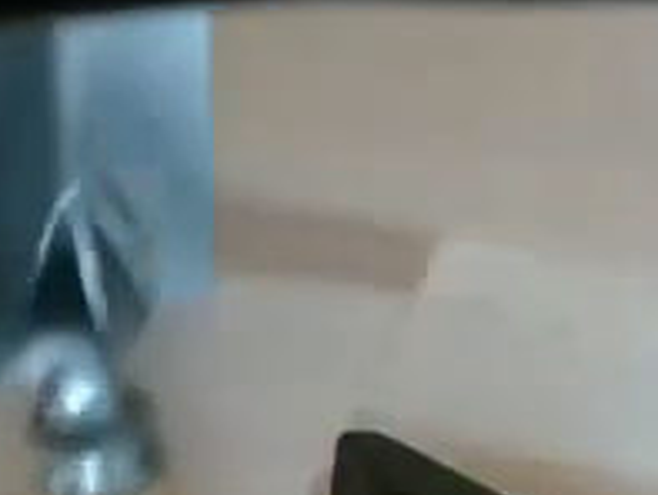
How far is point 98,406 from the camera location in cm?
13.2

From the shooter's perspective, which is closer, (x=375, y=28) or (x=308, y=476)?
(x=375, y=28)

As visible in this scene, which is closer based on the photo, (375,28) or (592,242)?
(375,28)

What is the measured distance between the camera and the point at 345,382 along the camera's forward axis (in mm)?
154

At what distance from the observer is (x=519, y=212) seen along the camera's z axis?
0.493 ft

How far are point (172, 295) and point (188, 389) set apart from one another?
1.6cm

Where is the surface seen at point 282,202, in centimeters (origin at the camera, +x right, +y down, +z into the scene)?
(-0.6, -0.5, 13.2)

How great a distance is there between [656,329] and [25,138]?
0.104 meters

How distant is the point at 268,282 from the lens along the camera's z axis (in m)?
0.138

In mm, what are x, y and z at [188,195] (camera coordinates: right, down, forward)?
(-16, -6, 126)

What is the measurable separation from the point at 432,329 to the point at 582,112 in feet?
0.111

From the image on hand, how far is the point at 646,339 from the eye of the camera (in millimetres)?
177

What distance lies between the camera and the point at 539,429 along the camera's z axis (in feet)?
0.583

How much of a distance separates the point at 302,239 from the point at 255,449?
0.034 metres

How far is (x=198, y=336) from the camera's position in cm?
13.7

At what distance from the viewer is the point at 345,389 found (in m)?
0.154

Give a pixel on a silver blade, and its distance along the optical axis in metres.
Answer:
(61, 192), 0.117 metres
